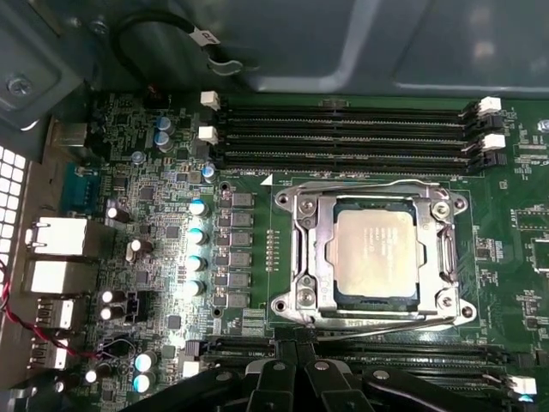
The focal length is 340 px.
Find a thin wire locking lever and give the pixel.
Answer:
(400, 182)

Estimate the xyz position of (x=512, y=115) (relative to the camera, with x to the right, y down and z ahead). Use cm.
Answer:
(13.6, -5.4, 19.1)

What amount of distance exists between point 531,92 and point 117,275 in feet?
0.816

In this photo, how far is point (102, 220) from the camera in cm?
18.3

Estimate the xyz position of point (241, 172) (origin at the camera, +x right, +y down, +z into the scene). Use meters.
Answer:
(-0.018, -0.021, 0.188)

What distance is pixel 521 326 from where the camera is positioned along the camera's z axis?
168mm

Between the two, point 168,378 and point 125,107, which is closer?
point 168,378

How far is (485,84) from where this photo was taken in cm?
18.4

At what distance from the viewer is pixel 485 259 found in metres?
0.175

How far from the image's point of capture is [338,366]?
0.389 ft

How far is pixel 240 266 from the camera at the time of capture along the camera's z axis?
0.172m

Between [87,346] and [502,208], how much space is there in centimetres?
22.9

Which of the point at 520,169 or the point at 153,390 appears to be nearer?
the point at 153,390

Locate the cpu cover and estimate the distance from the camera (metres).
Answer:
(306, 257), 0.173 metres

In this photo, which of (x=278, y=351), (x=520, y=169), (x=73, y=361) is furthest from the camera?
(x=520, y=169)

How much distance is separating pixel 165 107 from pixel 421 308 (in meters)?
0.176

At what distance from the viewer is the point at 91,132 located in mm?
172

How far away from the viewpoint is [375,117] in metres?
0.188

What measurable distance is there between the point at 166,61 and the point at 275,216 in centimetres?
9.8
